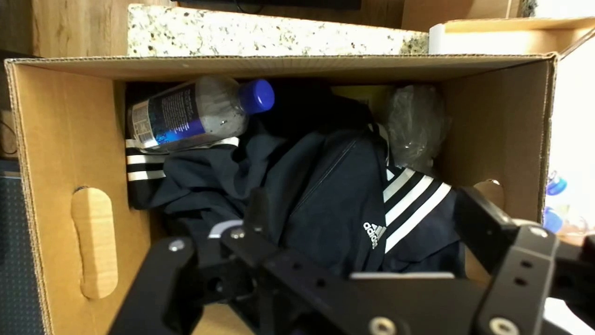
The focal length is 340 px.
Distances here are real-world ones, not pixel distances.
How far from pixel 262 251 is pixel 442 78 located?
1.189 ft

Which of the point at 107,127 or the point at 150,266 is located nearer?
the point at 150,266

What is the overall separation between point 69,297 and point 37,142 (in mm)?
133

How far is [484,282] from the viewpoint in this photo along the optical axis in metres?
0.326

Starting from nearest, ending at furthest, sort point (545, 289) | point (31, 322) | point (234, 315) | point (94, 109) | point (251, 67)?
1. point (545, 289)
2. point (251, 67)
3. point (94, 109)
4. point (234, 315)
5. point (31, 322)

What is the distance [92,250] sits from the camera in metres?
0.310

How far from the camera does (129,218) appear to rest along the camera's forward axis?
1.314ft

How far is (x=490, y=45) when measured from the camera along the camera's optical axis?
1.585ft

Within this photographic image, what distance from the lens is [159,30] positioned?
47.8 centimetres

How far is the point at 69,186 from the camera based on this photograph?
11.71 inches

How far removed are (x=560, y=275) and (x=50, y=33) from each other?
1.634 metres

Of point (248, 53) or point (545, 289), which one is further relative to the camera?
point (248, 53)

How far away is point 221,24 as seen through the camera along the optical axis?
480 millimetres

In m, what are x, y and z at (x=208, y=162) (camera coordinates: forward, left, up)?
(0.377, 0.098, 0.006)

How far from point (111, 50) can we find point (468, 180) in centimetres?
136.3

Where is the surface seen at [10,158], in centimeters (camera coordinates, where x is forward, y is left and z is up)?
(135.3, 112.5, 3.6)

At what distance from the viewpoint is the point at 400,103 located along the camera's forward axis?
0.405m
